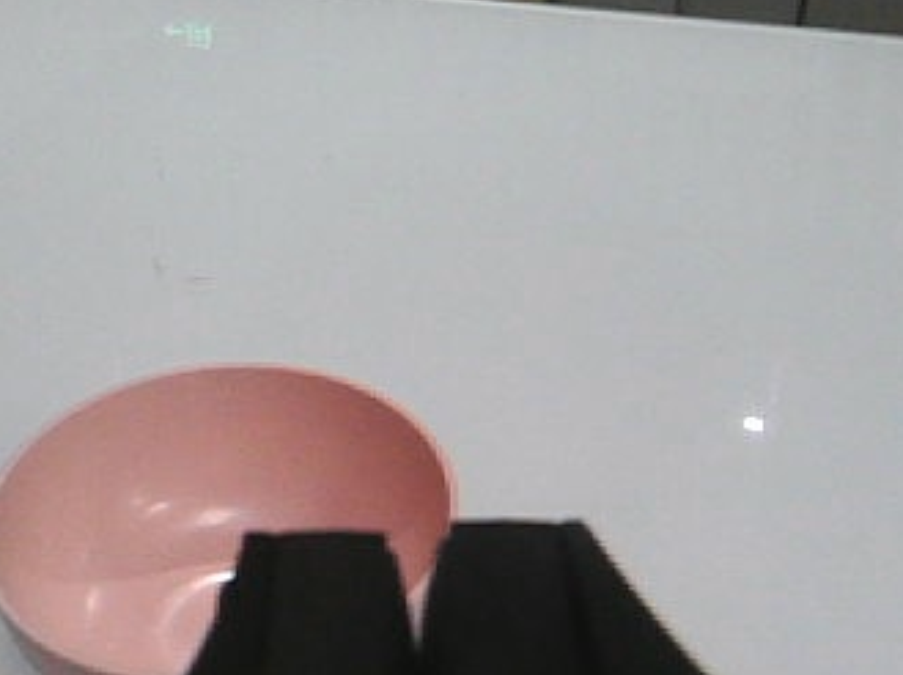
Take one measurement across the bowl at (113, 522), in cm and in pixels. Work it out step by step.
Real size ≈ 13.1 cm
Opposite edges: (5, 619), (412, 420)
Apparent size = √((412 - 5)² + (619 - 420)²) = 453 px
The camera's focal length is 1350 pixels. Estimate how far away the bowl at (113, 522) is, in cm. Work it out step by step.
Distance = focal length × real size / apparent size = 1350 × 13.1 / 453 = 39.0 cm
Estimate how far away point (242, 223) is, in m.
0.646
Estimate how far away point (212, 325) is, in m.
0.568
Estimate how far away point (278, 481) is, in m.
0.443
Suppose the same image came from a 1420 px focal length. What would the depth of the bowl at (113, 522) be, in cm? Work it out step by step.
Distance = focal length × real size / apparent size = 1420 × 13.1 / 453 = 41.1 cm
